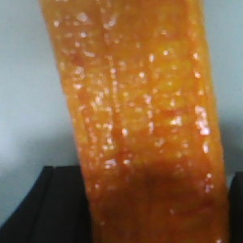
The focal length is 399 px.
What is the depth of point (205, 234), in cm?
10.1
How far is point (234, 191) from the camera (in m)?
0.107
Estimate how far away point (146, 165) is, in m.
0.098
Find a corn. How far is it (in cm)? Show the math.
Pixel: (130, 79)
Edges: (75, 135), (217, 116)
Apparent span = √((217 - 75)² + (135 - 116)²) = 143 px
Physical span ≈ 3.5 cm
Depth = focal length · physical span / apparent span = 399 · 3.5 / 143 = 9.8 cm
